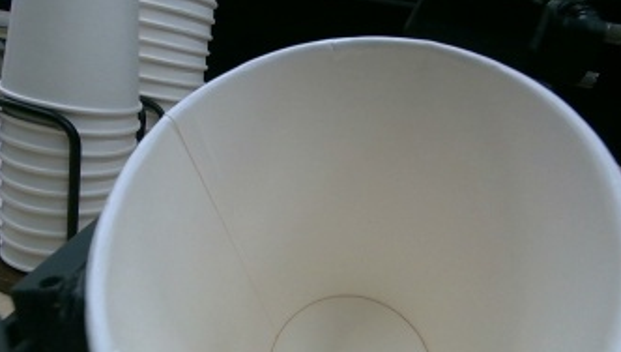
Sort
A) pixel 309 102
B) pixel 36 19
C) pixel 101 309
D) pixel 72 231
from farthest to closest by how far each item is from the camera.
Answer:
pixel 72 231, pixel 36 19, pixel 309 102, pixel 101 309

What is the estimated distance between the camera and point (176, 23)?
0.318 metres

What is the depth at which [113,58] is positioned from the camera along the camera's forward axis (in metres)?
0.252

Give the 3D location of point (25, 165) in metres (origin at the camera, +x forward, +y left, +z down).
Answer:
(0.247, 0.177, -0.006)

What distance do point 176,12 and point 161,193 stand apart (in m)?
0.278

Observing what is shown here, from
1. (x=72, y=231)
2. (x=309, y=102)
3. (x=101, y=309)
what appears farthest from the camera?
(x=72, y=231)

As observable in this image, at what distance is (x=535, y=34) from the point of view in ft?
0.389

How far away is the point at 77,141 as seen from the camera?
0.794ft

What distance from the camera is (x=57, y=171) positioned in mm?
248

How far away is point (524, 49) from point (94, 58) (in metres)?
0.231

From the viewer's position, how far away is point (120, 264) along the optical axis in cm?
6.5

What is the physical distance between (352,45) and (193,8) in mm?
280

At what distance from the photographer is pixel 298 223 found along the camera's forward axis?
0.107m

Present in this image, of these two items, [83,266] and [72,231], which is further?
[72,231]

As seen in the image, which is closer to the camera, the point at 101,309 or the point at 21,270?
the point at 101,309

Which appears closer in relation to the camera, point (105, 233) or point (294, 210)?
point (105, 233)

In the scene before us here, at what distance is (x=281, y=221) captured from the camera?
10.4 centimetres

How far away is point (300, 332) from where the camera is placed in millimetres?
134

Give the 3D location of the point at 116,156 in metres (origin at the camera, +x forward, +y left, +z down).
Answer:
(0.272, 0.131, -0.013)

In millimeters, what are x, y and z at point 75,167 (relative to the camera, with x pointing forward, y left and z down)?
(246, 145, -5)

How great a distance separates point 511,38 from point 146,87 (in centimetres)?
27.5

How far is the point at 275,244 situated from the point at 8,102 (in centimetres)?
22.4
